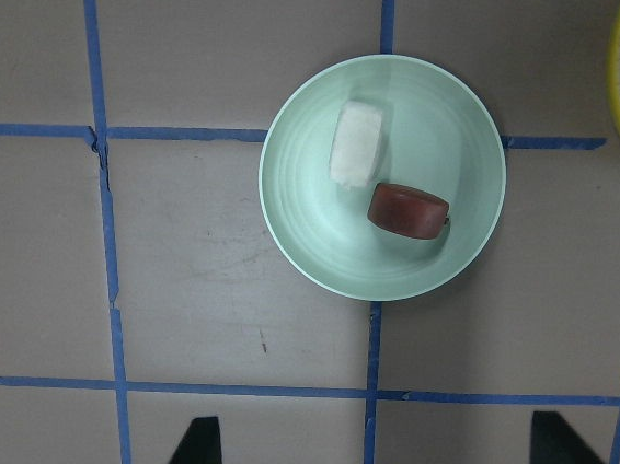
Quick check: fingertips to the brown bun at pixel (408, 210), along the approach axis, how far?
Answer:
About 25.1cm
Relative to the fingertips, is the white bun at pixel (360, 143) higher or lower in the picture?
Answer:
Higher
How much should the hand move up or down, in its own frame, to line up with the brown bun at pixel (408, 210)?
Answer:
5.8cm up
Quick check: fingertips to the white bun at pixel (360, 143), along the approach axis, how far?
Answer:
About 24.5cm
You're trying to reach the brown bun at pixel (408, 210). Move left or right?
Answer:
Right
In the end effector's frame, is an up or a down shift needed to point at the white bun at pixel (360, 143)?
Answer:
Up
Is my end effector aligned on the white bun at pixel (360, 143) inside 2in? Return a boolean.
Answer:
False
